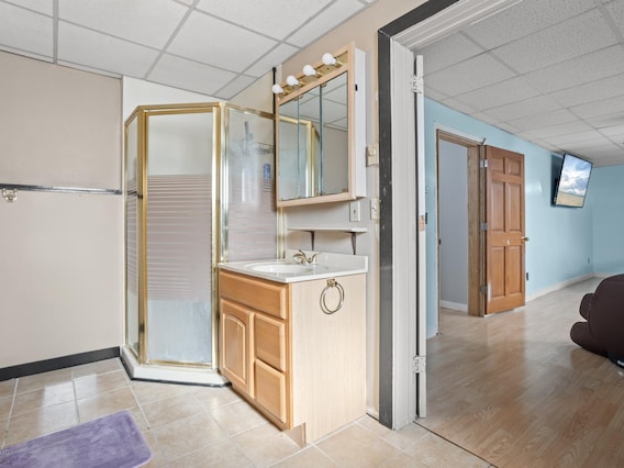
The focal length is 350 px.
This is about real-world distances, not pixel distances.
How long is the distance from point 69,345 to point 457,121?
13.6 feet

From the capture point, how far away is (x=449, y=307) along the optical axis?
4.52 metres

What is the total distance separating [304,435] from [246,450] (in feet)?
0.96

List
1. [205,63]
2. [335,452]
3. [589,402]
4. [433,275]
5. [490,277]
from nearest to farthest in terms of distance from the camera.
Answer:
[335,452]
[589,402]
[205,63]
[433,275]
[490,277]

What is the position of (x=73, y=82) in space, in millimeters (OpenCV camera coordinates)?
(-1897, -1199, 2694)

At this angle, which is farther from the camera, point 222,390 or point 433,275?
point 433,275

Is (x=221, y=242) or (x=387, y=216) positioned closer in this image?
(x=387, y=216)

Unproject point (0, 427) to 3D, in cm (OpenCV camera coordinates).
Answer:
(-169, 105, 183)

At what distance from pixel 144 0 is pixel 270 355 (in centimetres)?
207

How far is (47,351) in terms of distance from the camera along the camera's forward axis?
8.49ft

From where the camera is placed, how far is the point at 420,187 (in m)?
2.00

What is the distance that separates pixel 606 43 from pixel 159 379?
381 cm

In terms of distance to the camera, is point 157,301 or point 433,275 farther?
point 433,275

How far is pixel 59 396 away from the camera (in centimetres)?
220

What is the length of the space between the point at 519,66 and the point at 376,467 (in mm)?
2880

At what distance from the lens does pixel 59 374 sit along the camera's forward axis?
2.54 m

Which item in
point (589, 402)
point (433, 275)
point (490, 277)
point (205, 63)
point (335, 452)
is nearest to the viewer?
point (335, 452)

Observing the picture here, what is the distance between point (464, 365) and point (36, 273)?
3345 mm

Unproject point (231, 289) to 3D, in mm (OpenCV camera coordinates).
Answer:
(-515, 353, 2196)

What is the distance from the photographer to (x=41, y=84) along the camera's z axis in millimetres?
2569

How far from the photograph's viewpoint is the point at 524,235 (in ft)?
15.5

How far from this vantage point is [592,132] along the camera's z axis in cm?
455

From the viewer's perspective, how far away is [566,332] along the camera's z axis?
11.8 feet
